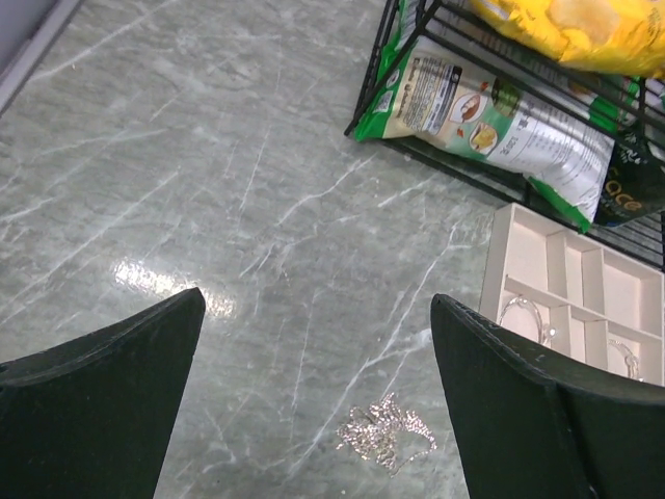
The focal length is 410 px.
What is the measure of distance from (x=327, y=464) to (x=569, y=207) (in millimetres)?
325

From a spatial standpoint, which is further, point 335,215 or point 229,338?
point 335,215

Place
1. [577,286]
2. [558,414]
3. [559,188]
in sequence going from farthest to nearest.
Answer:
[577,286] > [559,188] > [558,414]

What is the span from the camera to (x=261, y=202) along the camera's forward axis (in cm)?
35.9

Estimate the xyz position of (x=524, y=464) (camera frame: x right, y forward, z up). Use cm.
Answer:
(3.7, 7.6, -4.0)

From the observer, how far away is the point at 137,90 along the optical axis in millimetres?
347

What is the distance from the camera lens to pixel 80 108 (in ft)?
1.077

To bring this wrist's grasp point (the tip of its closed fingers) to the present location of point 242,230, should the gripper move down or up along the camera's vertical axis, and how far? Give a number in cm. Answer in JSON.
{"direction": "up", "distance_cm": 3.6}

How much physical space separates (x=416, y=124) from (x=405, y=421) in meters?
0.259

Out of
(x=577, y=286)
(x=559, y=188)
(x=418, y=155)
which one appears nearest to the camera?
(x=559, y=188)

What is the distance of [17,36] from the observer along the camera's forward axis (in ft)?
1.074

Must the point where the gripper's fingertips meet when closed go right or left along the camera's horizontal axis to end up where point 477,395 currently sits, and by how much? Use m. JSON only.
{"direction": "right", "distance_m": 0.042}

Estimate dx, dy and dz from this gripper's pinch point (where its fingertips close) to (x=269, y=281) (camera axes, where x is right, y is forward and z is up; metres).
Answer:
(-0.046, 0.196, -0.007)

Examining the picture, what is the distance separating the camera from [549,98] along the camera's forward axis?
32.0 cm

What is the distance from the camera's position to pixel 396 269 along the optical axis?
1.267ft

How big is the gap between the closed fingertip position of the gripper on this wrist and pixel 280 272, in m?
0.204

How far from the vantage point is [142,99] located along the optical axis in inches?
13.63

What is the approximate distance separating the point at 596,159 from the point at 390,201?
18.8cm

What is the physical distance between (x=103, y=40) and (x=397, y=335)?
366mm

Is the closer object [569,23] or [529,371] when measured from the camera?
[529,371]

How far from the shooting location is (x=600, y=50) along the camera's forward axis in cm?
27.5

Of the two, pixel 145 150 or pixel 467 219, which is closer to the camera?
pixel 145 150

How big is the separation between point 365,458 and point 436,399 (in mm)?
84

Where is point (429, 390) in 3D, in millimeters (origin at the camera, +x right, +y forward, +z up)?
(90, 369, -126)

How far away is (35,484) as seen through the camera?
2.80 inches

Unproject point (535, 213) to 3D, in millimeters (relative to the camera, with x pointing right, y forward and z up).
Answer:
(214, 423, 40)
